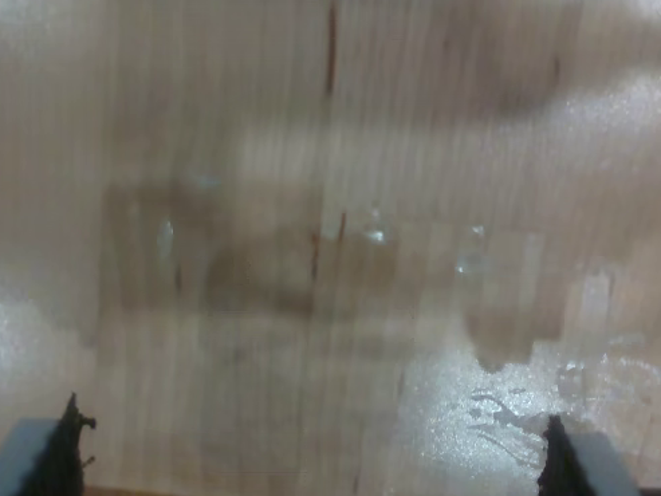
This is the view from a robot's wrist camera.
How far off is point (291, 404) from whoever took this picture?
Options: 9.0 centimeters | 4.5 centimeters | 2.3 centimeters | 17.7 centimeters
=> 17.7 centimeters
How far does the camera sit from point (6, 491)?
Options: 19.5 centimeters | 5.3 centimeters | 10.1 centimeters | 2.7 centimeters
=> 10.1 centimeters
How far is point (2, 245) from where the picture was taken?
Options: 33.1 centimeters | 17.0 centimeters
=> 17.0 centimeters
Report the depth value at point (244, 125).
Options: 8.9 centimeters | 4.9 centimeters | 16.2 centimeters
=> 16.2 centimeters
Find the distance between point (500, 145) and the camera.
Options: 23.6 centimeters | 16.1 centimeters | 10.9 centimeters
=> 16.1 centimeters
